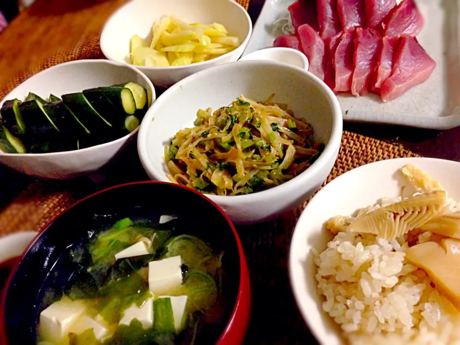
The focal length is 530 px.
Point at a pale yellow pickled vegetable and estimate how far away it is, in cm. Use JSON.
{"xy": [181, 43], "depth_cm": 47.7}
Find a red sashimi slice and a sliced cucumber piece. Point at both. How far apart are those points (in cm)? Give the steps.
Red sashimi slice: pixel (364, 59), depth ≈ 50.1 cm
Sliced cucumber piece: pixel (86, 112), depth ≈ 39.6 cm
Difference across the image ≈ 24.5 cm
Depth difference = 50.1 − 39.6 = 10.5 cm
Distance = √(difference across the image² + depth difference²) = √(24.5² + 10.5²) = 26.7 cm
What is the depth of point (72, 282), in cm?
30.8
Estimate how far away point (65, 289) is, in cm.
30.5
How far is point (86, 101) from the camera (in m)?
0.40
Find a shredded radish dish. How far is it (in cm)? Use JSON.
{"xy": [242, 149], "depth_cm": 37.8}
